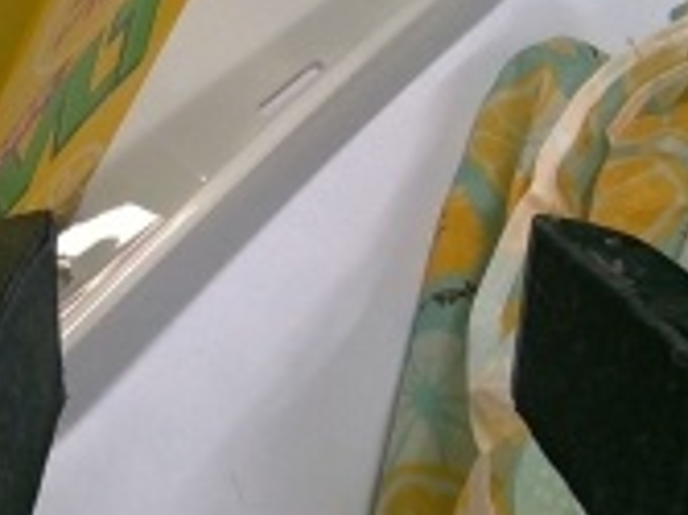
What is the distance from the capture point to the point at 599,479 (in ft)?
0.31

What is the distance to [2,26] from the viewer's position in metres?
0.09

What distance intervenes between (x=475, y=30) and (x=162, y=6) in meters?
0.20

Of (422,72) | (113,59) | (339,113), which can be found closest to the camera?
(113,59)

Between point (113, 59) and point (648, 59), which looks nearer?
point (113, 59)

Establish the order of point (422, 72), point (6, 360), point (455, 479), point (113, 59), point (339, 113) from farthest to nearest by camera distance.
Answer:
1. point (422, 72)
2. point (339, 113)
3. point (455, 479)
4. point (113, 59)
5. point (6, 360)

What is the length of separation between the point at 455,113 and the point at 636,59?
0.05 meters

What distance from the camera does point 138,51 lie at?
152 millimetres

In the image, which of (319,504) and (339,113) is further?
(339,113)

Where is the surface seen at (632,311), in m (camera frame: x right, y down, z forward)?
(0.026, 0.005, 0.087)

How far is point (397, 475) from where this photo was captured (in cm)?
19.8

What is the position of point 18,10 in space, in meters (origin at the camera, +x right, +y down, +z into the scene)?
(-0.034, -0.026, 0.090)

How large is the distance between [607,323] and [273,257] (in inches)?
5.59

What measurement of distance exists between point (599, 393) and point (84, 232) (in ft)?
0.45

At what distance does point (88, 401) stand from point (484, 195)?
13.5 cm

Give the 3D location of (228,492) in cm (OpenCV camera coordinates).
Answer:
(-2.5, 5.0, 18.7)

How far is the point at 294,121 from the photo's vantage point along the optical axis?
0.648 ft

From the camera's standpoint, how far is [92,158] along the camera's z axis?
18.0 centimetres

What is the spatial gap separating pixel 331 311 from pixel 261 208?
3.2 centimetres

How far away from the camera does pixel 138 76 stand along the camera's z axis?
16.3cm

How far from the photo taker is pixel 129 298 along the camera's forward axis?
198 mm

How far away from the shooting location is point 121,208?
208 millimetres
